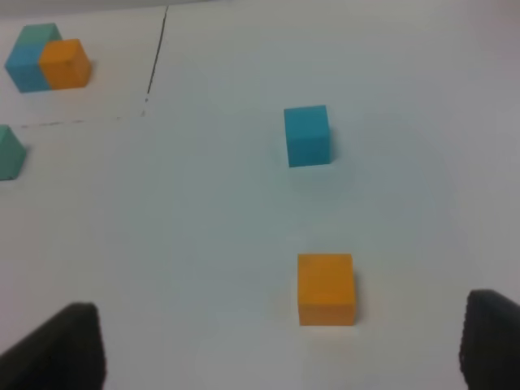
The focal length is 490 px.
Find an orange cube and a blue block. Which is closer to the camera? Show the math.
Orange cube: pixel (326, 275), depth ≈ 35.3 cm
Blue block: pixel (307, 130), depth ≈ 44.7 cm
Comparison: 35.3 < 44.7
Closer to the camera: orange cube
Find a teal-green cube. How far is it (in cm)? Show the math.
Location: (13, 152)
Opposite edges: (12, 179), (13, 133)
Apparent size = √((13 − 12)² + (179 − 133)²) = 46 px
Physical size ≈ 4.4 cm
Distance = focal length × physical size ÷ apparent size = 490 × 4.4 ÷ 46 = 46.9 cm
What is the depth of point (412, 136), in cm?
48.8
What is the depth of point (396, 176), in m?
0.46
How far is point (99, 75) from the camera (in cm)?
57.4
